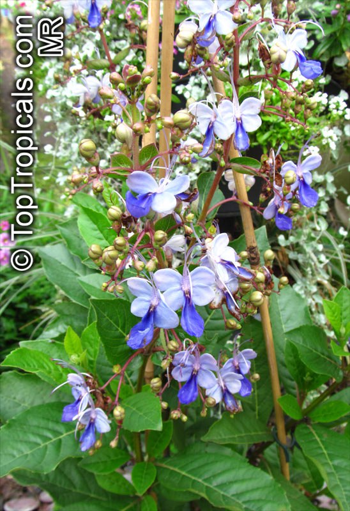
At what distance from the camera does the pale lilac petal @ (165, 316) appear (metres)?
0.292m
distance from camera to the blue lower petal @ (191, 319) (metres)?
0.289m
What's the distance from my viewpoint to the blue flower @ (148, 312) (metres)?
0.296m
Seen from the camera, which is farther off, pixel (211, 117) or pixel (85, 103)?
pixel (85, 103)
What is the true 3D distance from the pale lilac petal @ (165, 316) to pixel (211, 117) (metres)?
0.096m
